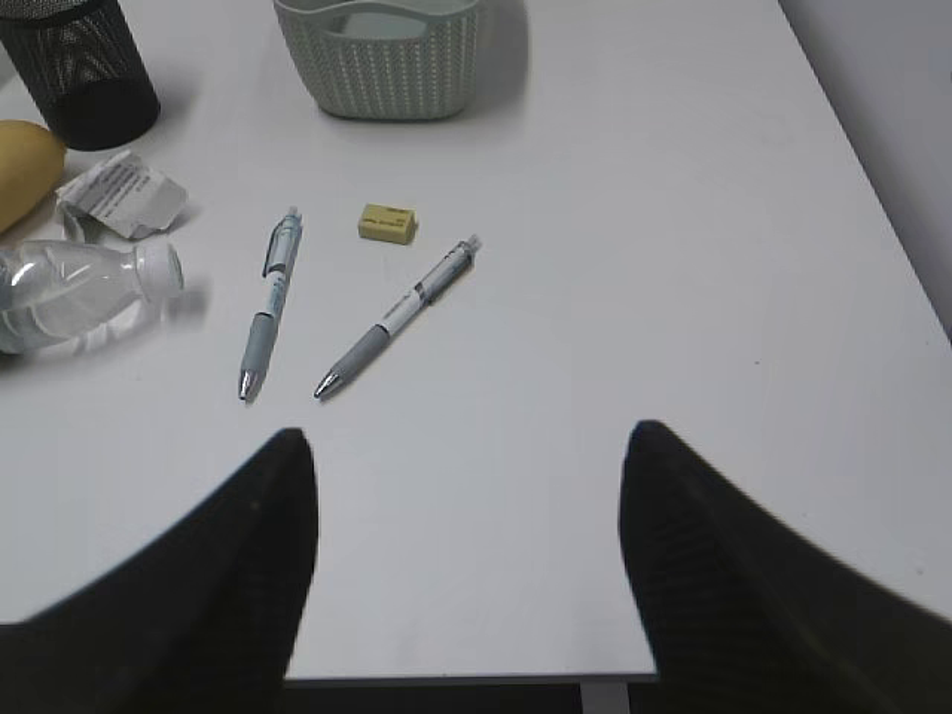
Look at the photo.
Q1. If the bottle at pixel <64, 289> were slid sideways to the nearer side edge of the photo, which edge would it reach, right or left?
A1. left

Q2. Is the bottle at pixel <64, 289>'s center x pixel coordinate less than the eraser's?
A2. yes

